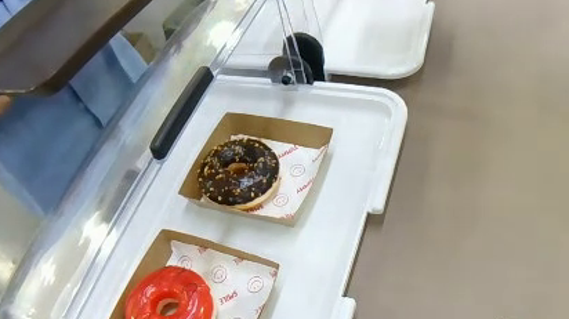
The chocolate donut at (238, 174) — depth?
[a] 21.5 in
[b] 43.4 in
[a] 21.5 in
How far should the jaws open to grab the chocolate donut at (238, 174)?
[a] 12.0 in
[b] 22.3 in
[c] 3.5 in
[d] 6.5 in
[c] 3.5 in
